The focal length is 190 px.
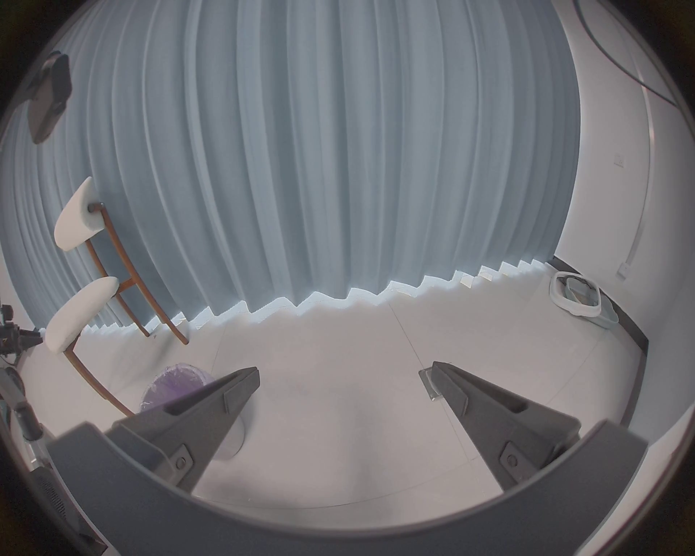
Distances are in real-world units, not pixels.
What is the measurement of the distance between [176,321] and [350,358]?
38.05 inches

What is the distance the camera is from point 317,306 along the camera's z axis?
2.740 ft

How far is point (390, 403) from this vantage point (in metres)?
0.475

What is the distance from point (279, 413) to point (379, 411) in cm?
29.2

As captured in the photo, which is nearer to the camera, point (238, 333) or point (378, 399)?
point (378, 399)

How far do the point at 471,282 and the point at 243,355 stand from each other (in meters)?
1.098

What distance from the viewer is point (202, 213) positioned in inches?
23.55

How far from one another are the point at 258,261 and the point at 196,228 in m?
0.289

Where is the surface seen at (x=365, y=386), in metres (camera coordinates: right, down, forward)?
(0.056, 0.331, 0.526)

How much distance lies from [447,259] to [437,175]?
15.76 inches

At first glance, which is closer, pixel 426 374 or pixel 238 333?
pixel 426 374

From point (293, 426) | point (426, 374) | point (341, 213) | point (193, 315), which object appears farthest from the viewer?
point (193, 315)

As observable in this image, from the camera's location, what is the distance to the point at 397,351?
0.615 m

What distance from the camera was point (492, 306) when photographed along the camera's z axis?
0.719 metres

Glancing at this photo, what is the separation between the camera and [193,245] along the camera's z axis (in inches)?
24.01

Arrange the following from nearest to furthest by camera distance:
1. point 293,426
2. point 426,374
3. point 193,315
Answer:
1. point 293,426
2. point 426,374
3. point 193,315

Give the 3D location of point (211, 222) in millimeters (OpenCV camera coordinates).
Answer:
(-536, -221, 631)

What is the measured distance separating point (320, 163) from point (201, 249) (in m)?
0.572

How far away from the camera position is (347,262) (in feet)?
2.587

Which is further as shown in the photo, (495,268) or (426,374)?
(495,268)

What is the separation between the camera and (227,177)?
529mm

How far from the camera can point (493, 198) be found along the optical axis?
2.144ft

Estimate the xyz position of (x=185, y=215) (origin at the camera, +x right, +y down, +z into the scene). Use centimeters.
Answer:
(-59.9, -23.2, 54.8)
